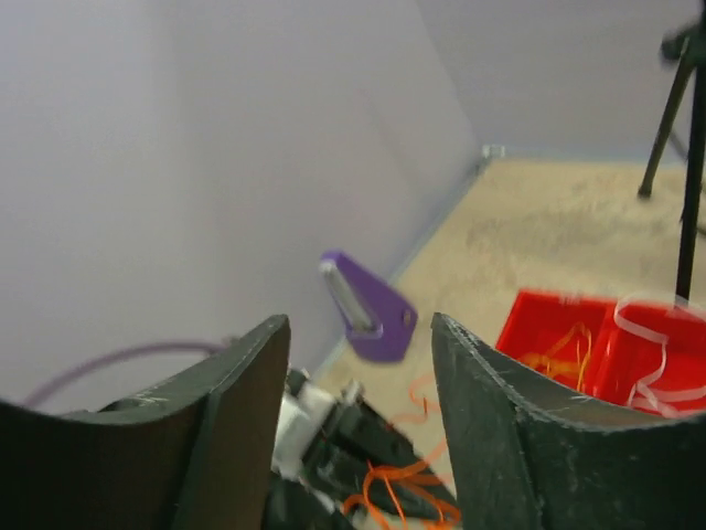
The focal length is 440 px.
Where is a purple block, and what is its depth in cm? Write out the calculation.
Position in the image: (370, 309)
Opposite edges: (345, 325), (386, 283)
Apparent size = sqrt((386 - 345)^2 + (325 - 283)^2) = 59 px
Actual size ≈ 9.7 cm
Distance = focal length * actual size / apparent size = 440 * 9.7 / 59 = 72.3 cm
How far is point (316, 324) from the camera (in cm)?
83.7
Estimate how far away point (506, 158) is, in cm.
90.8
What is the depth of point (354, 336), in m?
0.71
